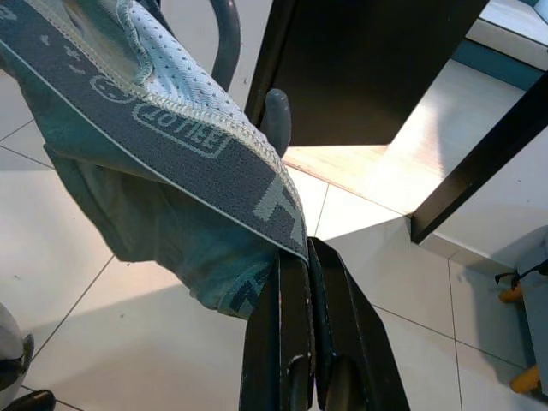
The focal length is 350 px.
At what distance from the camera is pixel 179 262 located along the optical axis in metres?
0.139

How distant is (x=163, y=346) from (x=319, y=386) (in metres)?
0.918

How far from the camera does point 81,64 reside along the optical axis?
0.128 meters

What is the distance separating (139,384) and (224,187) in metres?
0.895

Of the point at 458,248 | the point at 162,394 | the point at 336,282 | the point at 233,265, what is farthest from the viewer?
the point at 458,248

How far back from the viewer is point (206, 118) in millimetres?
117

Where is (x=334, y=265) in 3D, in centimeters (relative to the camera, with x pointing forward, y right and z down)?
(8.7, 1.5, 1.7)

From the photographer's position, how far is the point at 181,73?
0.431 ft

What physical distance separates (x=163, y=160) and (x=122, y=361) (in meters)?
0.899

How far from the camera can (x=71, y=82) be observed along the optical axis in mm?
122

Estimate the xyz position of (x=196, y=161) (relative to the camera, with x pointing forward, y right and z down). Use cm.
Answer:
(10.7, -2.4, -1.2)

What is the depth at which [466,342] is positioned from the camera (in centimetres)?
104.1

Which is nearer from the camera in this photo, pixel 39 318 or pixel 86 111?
pixel 86 111

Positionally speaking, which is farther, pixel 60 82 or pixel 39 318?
pixel 39 318

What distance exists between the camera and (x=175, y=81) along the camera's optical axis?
0.129 meters

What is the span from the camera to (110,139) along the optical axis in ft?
0.357

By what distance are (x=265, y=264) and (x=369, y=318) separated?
0.113 ft

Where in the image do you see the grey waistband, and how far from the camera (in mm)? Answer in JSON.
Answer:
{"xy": [198, 145], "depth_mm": 110}
